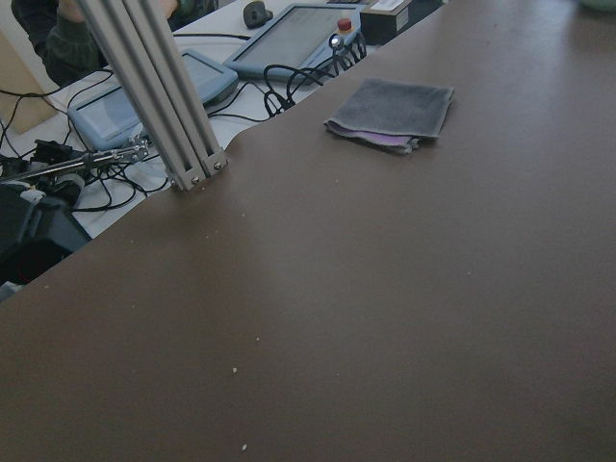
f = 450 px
Distance from camera to pixel [514, 230]: does it exceed 0.3 metres? (yes/no)
Yes.
Distance from camera to pixel [125, 398]: does it exceed 0.62 metres? (yes/no)
No.
Distance from camera to pixel [489, 41]: does it exceed 1 metre? (yes/no)
No.
